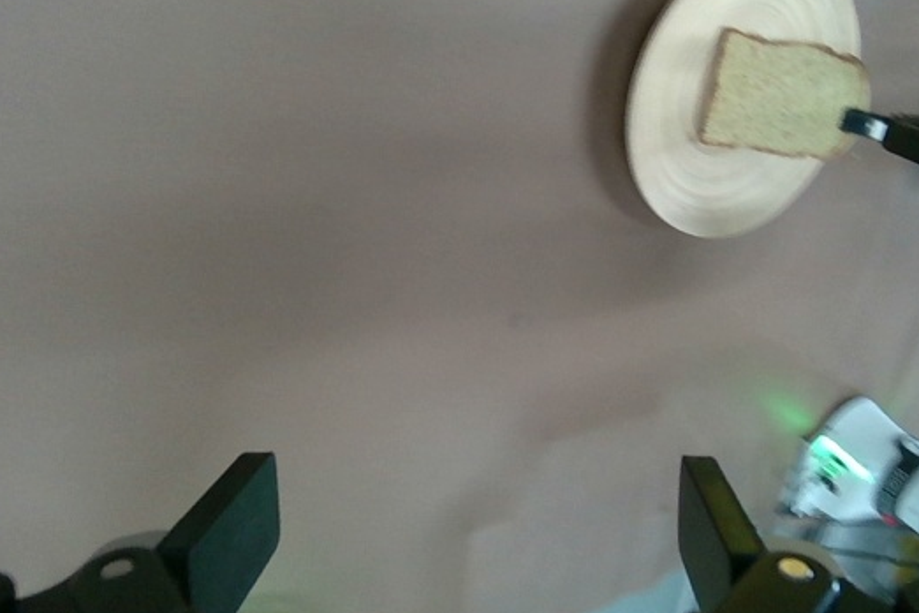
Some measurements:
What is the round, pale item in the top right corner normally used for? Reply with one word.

Serving

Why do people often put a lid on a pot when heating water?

A lid keeps the heat in, so the water boils faster.

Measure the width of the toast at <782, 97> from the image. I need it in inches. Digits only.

4.6

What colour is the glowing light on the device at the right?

The glowing light is green.

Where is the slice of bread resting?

On a round plate

